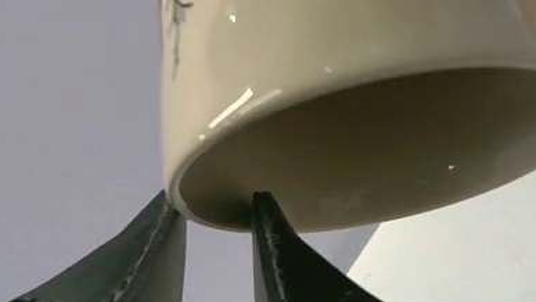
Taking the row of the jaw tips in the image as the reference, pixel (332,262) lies below it.
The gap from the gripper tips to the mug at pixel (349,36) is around 0.073 m.
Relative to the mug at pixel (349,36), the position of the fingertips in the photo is lower.
